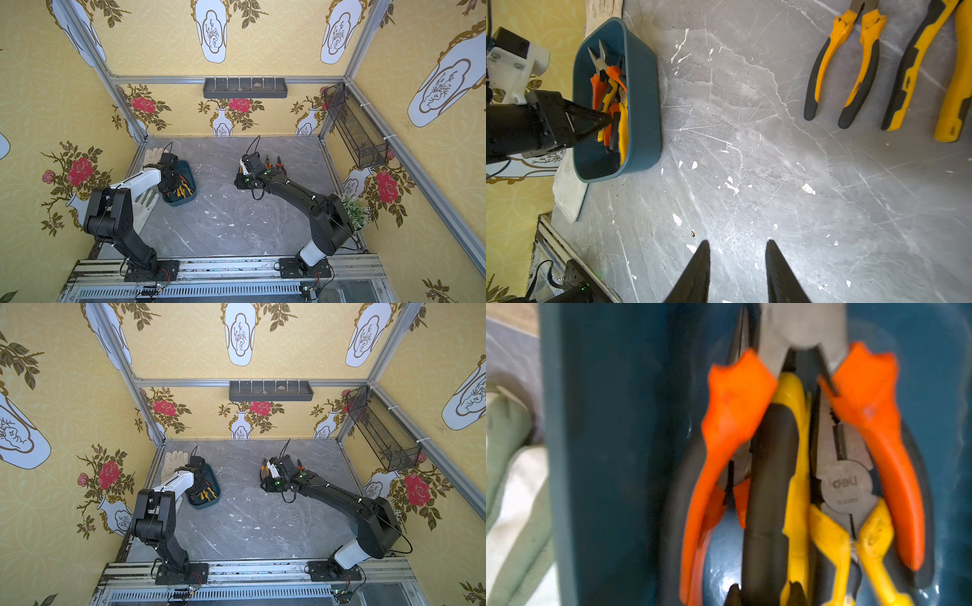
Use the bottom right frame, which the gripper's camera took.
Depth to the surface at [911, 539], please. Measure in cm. Around 7.7 cm.
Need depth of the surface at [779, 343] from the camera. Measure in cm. 7.7 cm from the camera.
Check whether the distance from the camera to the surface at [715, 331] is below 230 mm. yes
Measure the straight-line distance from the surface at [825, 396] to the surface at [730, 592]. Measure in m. Somewhere around 0.074 m.
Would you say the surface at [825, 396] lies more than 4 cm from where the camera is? yes
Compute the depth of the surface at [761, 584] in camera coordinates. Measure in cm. 6.7 cm.
